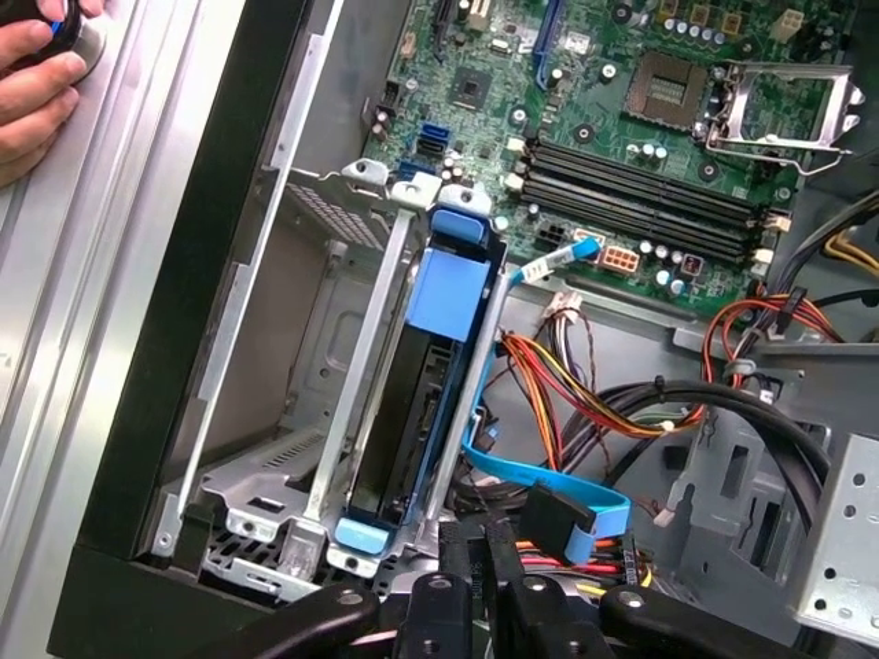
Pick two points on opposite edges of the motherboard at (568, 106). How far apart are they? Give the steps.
Real size ≈ 24.0 cm
Edges: (393, 61), (802, 167)
Size in the image = sqrt((802 - 393)^2 + (167 - 61)^2) = 423 px
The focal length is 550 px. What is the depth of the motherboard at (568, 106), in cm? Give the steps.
Distance from the camera = focal length * real size / size in the image = 550 * 24.0 / 423 = 31.2 cm
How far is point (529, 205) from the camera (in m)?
0.316
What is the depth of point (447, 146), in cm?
31.7
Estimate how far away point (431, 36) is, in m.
0.322
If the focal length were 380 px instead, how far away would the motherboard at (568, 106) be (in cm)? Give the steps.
Distance from the camera = focal length * real size / size in the image = 380 * 24.0 / 423 = 21.6 cm
